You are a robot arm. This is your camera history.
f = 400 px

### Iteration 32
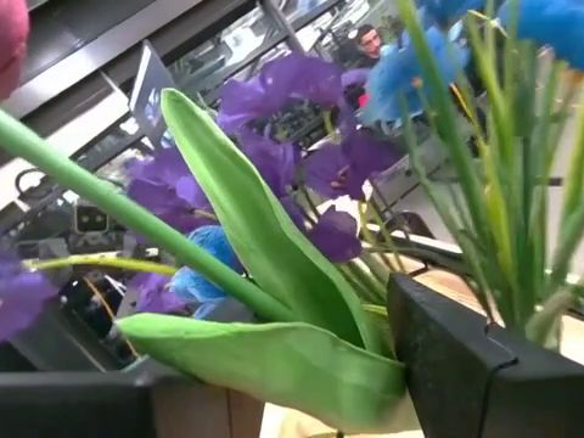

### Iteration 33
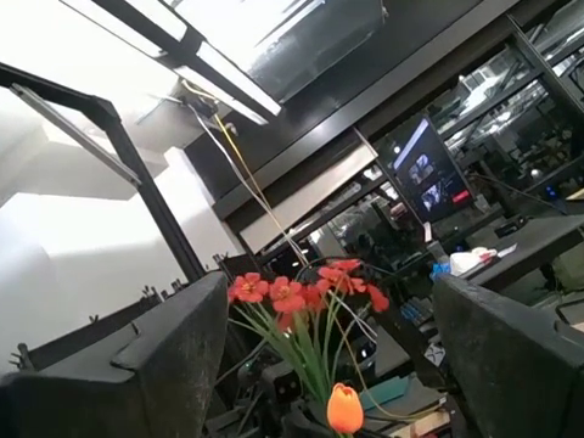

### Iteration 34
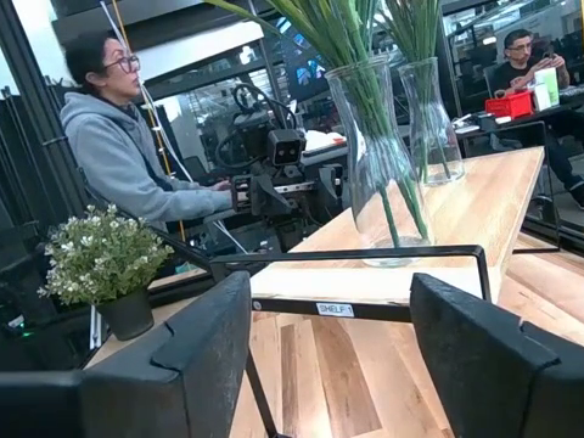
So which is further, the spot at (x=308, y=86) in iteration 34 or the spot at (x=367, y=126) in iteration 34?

The spot at (x=308, y=86) in iteration 34 is further.

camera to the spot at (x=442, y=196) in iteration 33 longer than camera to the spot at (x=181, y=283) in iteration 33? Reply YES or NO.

NO.

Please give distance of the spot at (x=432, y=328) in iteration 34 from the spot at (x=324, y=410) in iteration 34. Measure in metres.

approx 0.3 m

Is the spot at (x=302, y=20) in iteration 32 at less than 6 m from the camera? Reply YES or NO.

YES.

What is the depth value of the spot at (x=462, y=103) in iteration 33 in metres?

It's roughly 3.6 m from the lens.

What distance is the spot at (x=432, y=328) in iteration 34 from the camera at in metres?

Maybe 0.1 m.

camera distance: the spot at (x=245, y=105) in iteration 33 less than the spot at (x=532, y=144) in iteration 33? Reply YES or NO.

YES.

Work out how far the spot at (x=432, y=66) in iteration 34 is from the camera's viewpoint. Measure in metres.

Somewhere near 0.4 m.

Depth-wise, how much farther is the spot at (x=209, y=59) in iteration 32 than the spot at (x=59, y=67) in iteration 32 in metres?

About 0.6 m further away.

